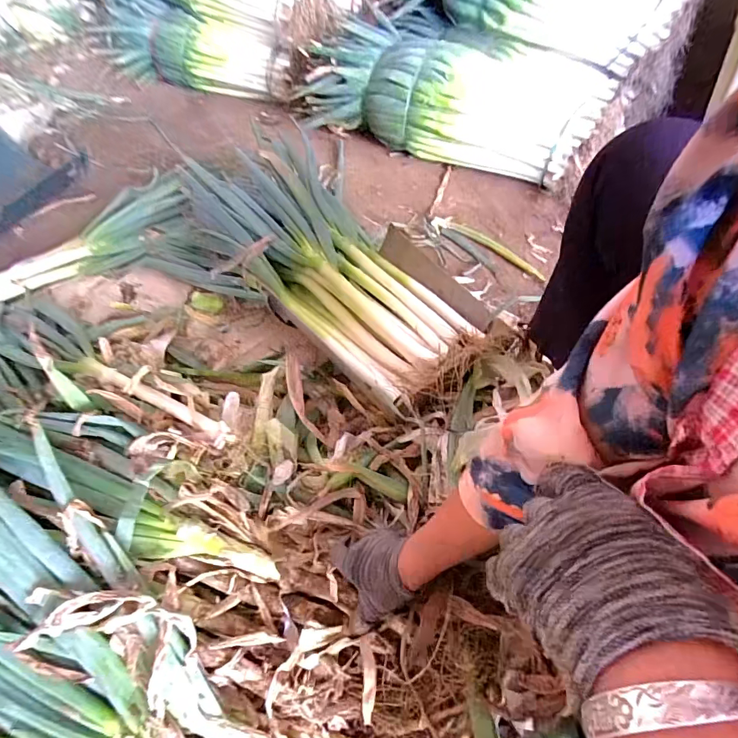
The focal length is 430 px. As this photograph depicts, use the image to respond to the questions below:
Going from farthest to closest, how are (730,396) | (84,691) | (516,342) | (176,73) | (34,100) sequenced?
1. (176,73)
2. (34,100)
3. (516,342)
4. (84,691)
5. (730,396)

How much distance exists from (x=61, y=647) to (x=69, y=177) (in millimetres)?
1116

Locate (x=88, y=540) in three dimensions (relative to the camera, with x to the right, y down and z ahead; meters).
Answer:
(-0.324, 0.198, 0.495)

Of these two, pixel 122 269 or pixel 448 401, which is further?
pixel 122 269

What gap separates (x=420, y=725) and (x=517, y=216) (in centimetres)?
105.6

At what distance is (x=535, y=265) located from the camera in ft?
3.226

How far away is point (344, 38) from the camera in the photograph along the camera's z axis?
120.6 cm

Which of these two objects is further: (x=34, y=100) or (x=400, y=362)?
(x=34, y=100)

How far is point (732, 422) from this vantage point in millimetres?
196

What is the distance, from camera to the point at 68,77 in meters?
1.654

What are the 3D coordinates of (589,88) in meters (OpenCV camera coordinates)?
(0.558, -0.712, 1.087)

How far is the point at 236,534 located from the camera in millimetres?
556

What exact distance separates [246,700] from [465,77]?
4.572 ft

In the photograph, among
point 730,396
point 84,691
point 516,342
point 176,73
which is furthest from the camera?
point 176,73

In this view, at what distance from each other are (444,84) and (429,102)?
69mm

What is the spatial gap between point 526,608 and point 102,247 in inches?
44.70

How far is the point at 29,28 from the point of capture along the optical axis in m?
1.725

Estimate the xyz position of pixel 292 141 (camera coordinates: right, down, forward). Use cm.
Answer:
(-25.2, -75.0, 141.4)

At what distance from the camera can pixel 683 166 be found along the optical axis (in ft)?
0.601

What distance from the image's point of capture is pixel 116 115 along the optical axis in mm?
1438

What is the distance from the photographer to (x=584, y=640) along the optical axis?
166 millimetres

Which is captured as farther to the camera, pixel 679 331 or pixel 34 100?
pixel 34 100

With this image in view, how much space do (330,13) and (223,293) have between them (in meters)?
0.980
